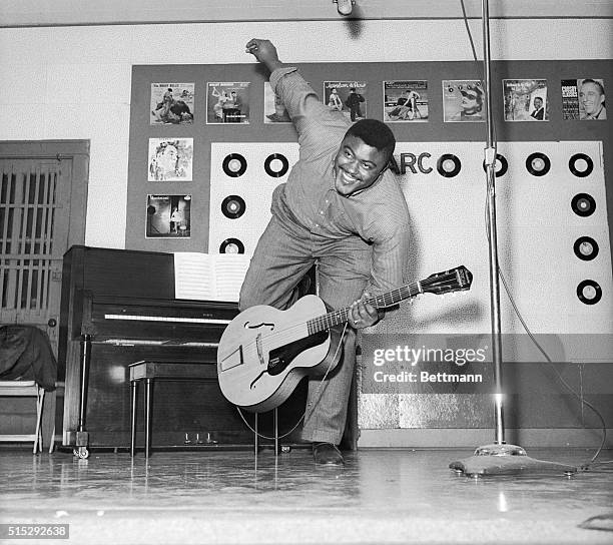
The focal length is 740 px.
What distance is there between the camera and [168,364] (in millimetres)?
3477

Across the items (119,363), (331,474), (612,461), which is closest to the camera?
(331,474)

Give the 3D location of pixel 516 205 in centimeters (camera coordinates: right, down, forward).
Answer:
(145, -46, 515)

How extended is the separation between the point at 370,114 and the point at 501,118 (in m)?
0.94

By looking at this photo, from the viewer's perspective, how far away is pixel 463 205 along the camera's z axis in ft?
16.8

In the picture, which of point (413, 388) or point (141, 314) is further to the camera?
point (413, 388)

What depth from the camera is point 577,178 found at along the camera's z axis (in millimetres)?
5152

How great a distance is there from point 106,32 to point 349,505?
479 cm

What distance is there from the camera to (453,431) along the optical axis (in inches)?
192

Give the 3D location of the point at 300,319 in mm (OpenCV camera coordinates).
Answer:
(-22, 188, 3006)

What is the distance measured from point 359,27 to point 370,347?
7.50 feet

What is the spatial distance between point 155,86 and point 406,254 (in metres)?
3.14

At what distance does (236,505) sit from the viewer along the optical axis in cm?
131

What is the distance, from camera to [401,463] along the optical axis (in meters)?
2.98

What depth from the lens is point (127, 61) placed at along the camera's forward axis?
209 inches

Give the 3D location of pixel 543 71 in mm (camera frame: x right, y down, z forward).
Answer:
(1683, -1427, 5281)

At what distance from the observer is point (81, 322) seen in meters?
3.91

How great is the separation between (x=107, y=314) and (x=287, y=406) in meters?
1.13

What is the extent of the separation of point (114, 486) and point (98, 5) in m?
4.23

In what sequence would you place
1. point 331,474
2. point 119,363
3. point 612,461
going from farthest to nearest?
point 119,363
point 612,461
point 331,474

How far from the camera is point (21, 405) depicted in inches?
199

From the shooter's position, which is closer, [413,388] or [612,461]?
[612,461]

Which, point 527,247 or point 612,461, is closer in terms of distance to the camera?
point 612,461
